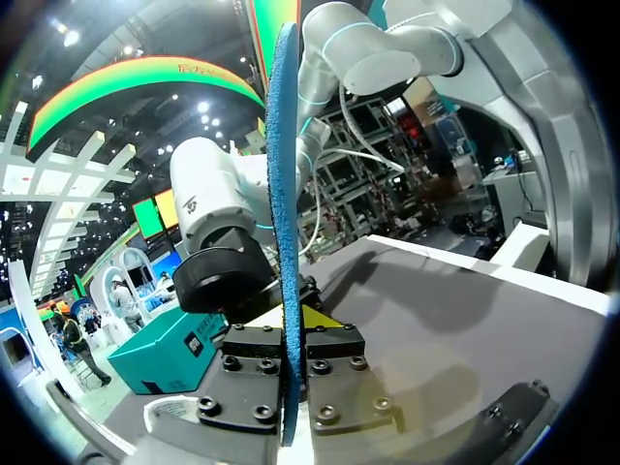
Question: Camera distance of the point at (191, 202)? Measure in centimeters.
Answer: 20.8

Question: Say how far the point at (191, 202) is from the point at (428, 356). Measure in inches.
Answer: 13.6

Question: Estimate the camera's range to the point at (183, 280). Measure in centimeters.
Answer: 13.1

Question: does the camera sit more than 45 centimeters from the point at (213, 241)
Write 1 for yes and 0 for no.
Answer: 0

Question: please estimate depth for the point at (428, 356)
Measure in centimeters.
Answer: 18.8

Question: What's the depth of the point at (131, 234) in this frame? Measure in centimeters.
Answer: 514.5

